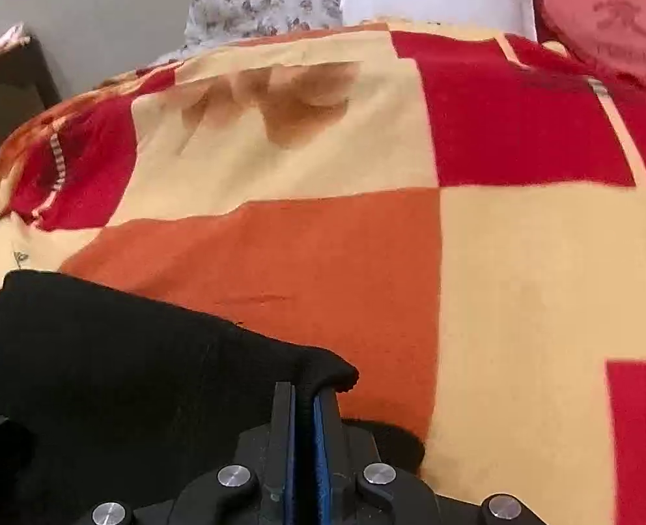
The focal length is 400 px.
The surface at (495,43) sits 15.1 inches from the camera.
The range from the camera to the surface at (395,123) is 9.6 inches.
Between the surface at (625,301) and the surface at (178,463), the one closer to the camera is the surface at (178,463).
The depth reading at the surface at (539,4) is 23.5 inches.
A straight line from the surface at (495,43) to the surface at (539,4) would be 16.4 inches long.
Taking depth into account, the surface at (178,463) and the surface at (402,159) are 7.9 inches apart.
